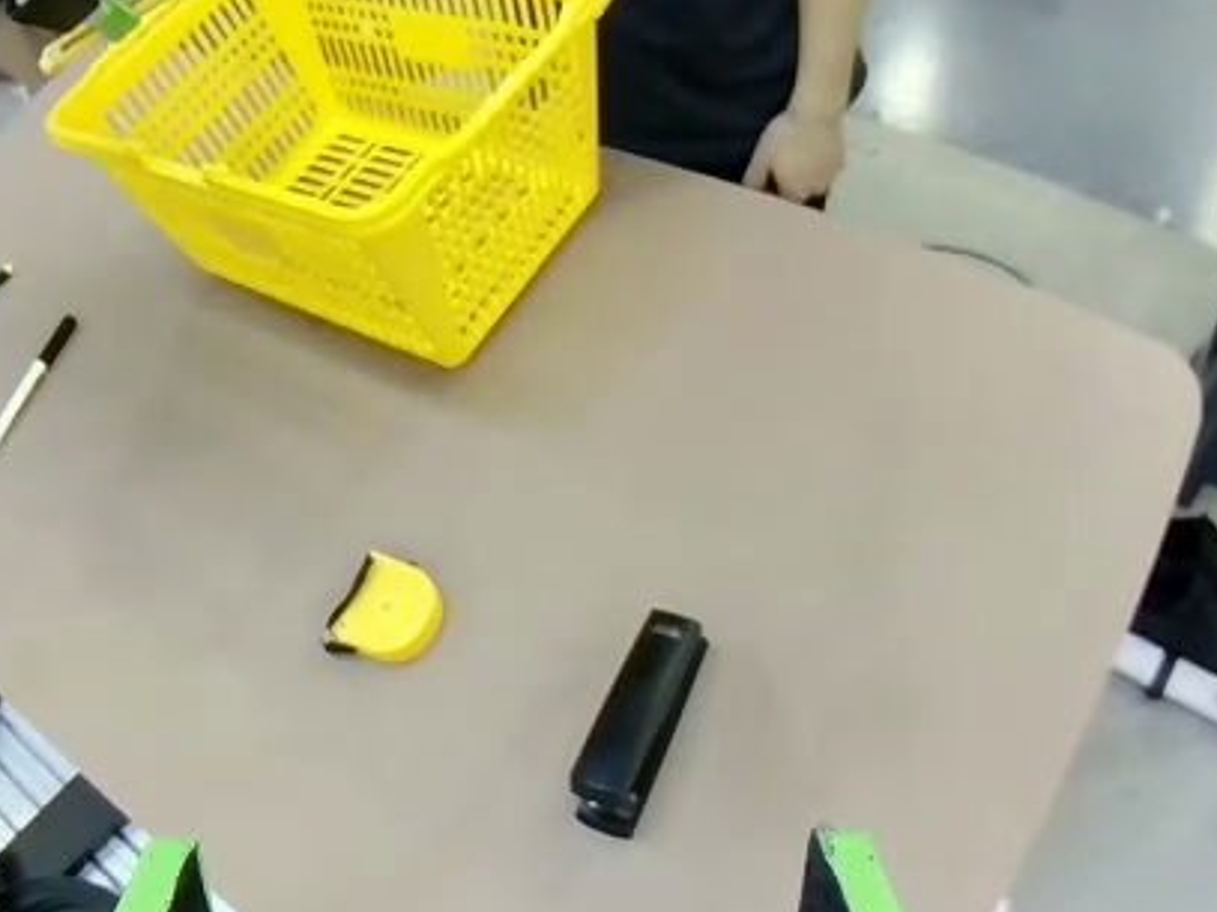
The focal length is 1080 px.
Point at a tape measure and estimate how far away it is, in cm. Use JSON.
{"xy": [384, 608], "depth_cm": 62.7}
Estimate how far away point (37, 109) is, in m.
1.103
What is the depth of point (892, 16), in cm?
216.3
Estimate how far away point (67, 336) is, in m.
0.868
